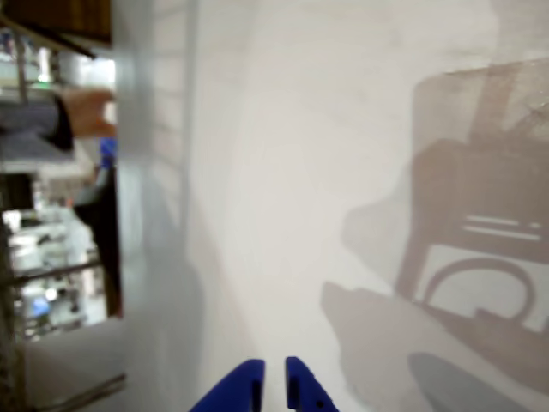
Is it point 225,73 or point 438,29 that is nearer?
point 438,29

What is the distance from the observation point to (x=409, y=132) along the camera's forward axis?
0.310 ft

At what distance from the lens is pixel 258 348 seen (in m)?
0.18

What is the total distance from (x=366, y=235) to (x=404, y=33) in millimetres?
67

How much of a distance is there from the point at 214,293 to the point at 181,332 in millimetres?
97

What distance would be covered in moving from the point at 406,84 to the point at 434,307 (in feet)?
0.23

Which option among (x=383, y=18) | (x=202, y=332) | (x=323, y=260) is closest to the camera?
(x=383, y=18)

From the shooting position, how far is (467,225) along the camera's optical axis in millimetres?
86

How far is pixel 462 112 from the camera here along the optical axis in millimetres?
83

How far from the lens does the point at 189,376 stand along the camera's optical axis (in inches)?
11.34

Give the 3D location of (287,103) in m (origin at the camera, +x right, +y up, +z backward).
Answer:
(0.007, 0.047, -0.132)

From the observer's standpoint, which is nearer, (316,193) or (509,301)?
(509,301)

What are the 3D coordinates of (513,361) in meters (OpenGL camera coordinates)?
(0.068, -0.043, -0.082)

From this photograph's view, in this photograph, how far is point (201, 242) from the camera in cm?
22.3

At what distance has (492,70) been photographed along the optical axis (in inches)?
3.00

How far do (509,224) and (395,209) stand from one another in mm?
31

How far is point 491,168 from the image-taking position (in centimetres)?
8.0

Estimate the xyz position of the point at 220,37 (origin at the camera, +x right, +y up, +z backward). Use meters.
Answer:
(-0.028, 0.093, -0.161)

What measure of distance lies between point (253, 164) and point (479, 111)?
0.335ft

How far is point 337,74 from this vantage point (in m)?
0.11

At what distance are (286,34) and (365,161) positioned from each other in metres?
0.07

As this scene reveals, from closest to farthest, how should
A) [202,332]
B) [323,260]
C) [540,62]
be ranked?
[540,62], [323,260], [202,332]

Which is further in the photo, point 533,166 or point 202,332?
point 202,332
